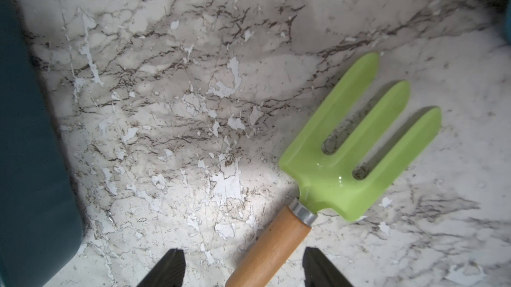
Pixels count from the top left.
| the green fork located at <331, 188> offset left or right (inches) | 2.5 right |
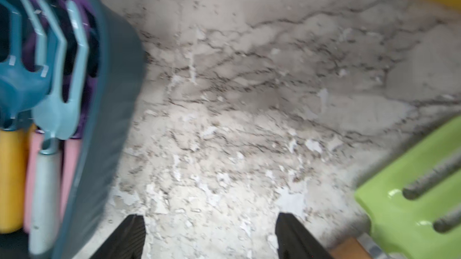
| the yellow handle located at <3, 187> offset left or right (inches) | 7.2 left |
